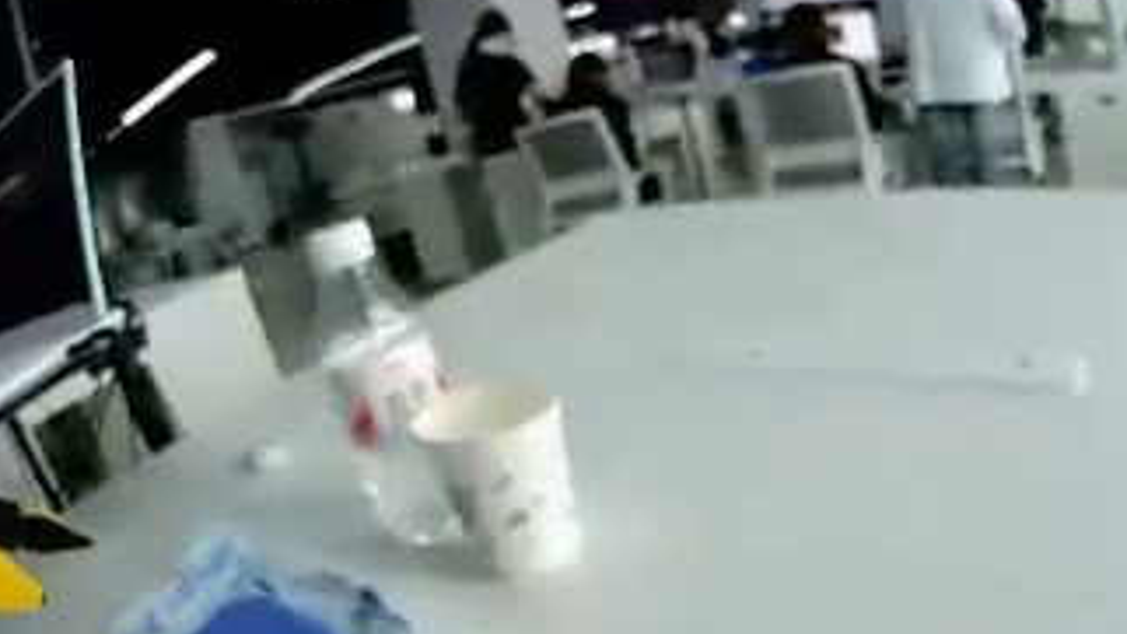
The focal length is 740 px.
(1) What's the grasp width for the paper cup? Reply in plain English.
Solution: My estimate is 58 millimetres.
(2) How far into the scene is the paper cup, counting from the camera? Reply in plain English.
Solution: Estimated at 319 millimetres.
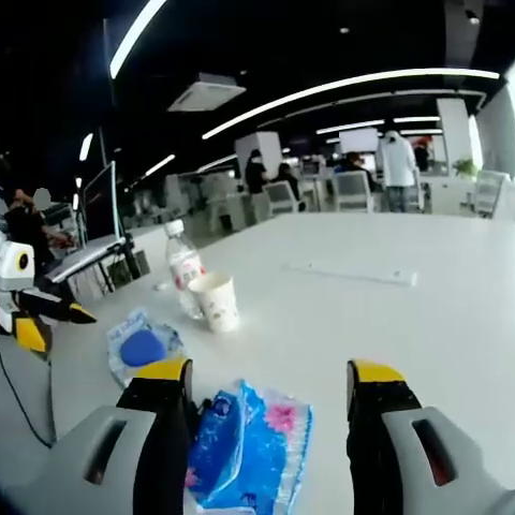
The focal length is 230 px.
(3) How far into the scene is the paper cup, counting from the camera? Reply in plain English.
Solution: Estimated at 330 millimetres.
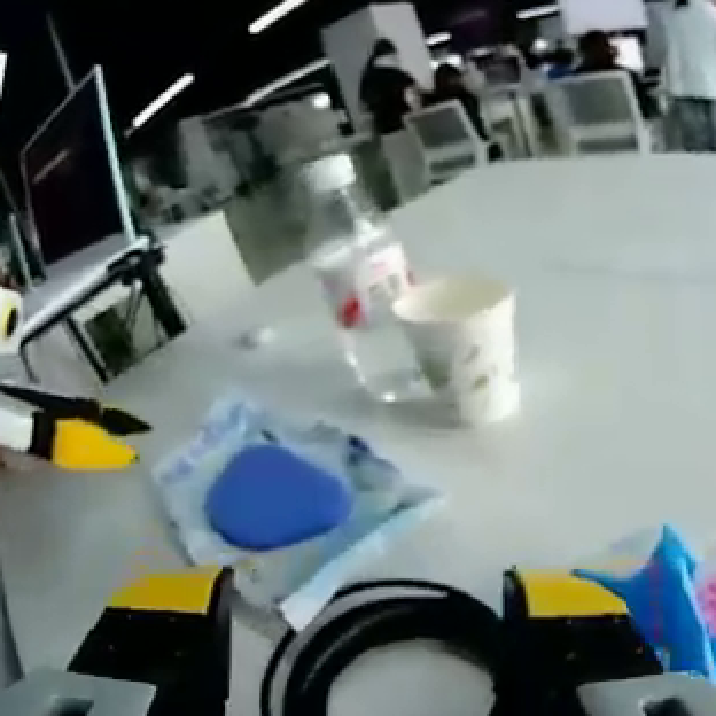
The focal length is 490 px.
(4) How far into the scene is the paper cup, counting from the camera? Reply in plain English.
Solution: Estimated at 260 millimetres.
